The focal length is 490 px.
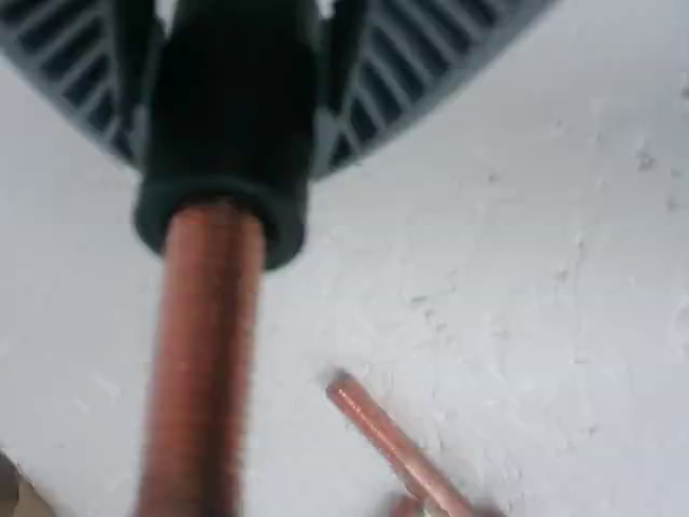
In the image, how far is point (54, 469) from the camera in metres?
0.198

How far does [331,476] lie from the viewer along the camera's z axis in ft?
0.692

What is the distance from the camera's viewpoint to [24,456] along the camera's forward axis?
198 millimetres

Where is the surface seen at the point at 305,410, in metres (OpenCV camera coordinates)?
(-0.014, 0.070, 0.214)

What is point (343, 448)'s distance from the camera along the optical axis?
0.212 metres

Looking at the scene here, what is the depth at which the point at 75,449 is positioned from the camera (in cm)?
20.1

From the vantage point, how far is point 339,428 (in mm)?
213

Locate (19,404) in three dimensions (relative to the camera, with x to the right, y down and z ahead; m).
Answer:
(-0.133, 0.064, 0.205)

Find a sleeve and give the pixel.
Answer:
[231, 129]

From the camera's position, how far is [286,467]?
0.211 meters

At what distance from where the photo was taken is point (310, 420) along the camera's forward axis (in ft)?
0.701
